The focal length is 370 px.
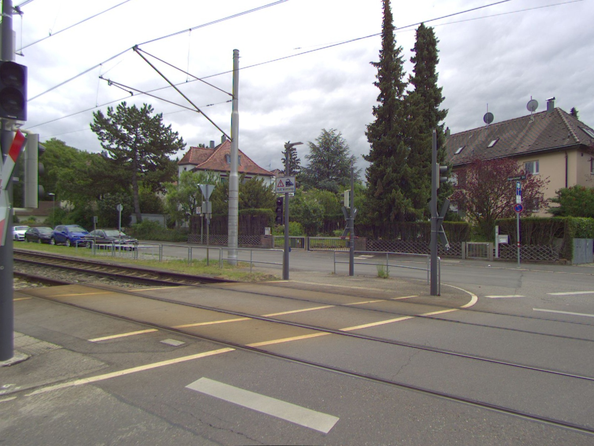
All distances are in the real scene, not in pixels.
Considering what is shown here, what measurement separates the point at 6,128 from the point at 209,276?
783 centimetres

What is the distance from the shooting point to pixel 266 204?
31.6m

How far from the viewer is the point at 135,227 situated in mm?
36621

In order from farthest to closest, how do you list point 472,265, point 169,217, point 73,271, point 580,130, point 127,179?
1. point 127,179
2. point 169,217
3. point 580,130
4. point 472,265
5. point 73,271

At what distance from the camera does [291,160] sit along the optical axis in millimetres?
52061

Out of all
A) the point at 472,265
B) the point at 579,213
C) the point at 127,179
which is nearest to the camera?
the point at 472,265

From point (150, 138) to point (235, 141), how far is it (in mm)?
30221

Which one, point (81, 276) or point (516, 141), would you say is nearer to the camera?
point (81, 276)

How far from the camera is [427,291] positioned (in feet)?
29.7

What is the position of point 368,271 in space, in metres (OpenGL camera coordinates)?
(2.71, -1.78, -14.05)

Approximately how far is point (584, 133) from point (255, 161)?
100 ft

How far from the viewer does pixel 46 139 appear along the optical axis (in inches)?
2650

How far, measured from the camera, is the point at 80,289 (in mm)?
7712

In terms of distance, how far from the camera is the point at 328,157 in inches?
2025

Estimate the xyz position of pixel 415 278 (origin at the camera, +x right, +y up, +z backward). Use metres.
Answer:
(3.78, -1.71, -11.81)

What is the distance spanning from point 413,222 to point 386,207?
2508 millimetres

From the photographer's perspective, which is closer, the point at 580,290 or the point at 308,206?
the point at 580,290

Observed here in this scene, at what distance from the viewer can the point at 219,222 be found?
31.0 m

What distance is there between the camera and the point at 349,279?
11149 mm

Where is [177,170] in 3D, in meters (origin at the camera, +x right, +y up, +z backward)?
(-13.90, 5.86, -42.00)

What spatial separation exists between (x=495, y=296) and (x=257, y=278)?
6.03 m

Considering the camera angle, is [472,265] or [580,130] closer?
[472,265]

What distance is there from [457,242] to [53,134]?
76.4 m
